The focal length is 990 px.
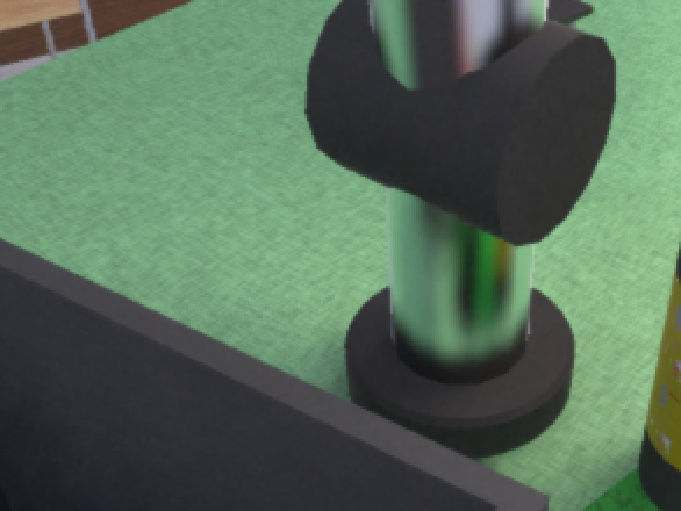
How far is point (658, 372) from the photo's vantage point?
0.493 m

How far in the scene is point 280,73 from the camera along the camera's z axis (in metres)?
0.948

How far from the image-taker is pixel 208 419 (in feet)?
1.152

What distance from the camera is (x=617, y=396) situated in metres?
0.598

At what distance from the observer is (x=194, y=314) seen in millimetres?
687

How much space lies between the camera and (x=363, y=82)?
1.548ft

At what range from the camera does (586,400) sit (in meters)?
0.597
